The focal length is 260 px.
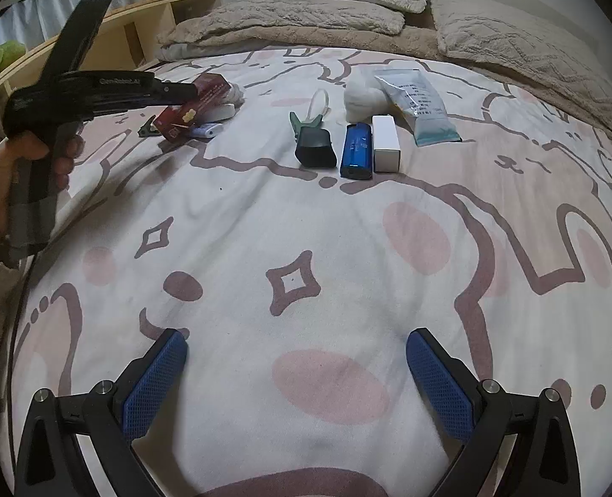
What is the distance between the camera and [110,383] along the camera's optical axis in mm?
59

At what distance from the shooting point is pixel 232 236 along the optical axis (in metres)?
0.14

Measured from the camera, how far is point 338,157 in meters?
0.19

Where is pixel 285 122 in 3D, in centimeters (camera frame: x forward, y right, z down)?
(23.1, -1.8, -12.1)

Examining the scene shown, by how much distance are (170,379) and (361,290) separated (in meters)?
0.09

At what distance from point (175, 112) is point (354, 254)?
24.4 centimetres

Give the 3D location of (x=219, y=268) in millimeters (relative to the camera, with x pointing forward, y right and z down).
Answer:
(129, -45, 10)

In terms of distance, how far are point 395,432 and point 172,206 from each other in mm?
185

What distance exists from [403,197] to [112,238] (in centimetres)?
20.6

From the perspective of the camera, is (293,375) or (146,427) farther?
(293,375)

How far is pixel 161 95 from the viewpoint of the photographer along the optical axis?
17.9 centimetres

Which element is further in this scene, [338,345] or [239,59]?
[239,59]

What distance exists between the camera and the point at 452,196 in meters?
0.16

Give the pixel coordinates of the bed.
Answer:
[337,240]

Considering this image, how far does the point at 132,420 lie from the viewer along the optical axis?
5.3 cm

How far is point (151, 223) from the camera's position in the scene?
158mm

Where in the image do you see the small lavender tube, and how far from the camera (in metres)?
[206, 131], 0.226 metres

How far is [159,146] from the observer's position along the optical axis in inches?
9.96

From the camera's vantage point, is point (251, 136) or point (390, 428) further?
point (251, 136)
